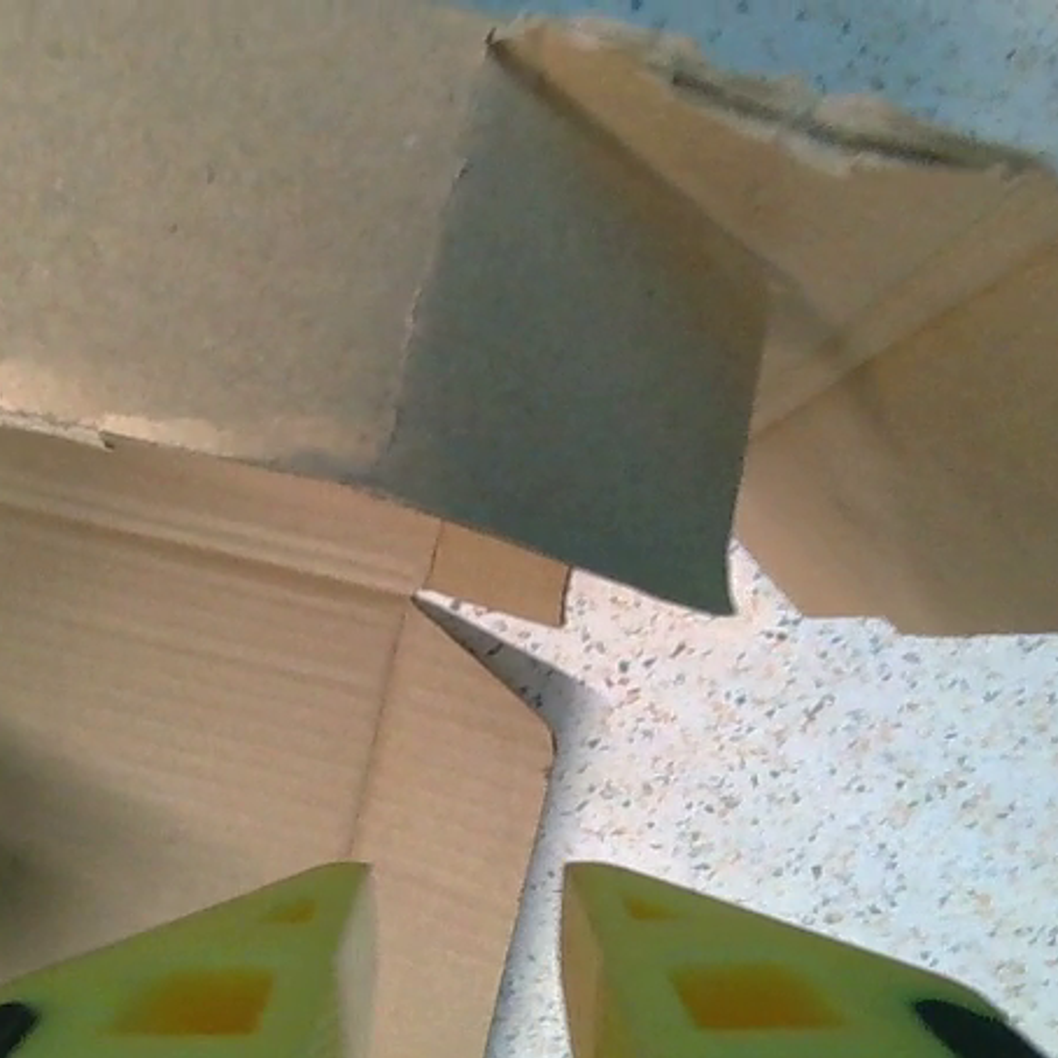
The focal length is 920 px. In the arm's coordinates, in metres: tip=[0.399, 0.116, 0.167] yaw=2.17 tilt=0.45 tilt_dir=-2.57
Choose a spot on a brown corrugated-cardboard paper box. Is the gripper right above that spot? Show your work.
Brown corrugated-cardboard paper box: pixel (85, 280)
Going straight down, the gripper lands at: (457, 690)
Gap right in the image ≈ -0.036 m
Gap up in the image ≈ 0.062 m
Image right, in the arm's axes = (cos(yaw), sin(yaw)) = (cos(2.17), sin(2.17)) = (-0.564, 0.826)
Image up, in the arm's axes = (-sin(yaw), cos(yaw)) = (-0.826, -0.564)
Move = gap right × image right + gap up × image up = -0.036 × (-0.564, 0.826) + 0.062 × (-0.826, -0.564) = (-0.031, -0.065) m
Target = tip + move = (0.399, 0.116) + (-0.031, -0.065) = (0.368, 0.051) m
Length of the move = √((-0.031)² + (-0.065)²) = 0.072 m
Lined up (within 0.02 m)? 0.072 ≥ 0.02, so no
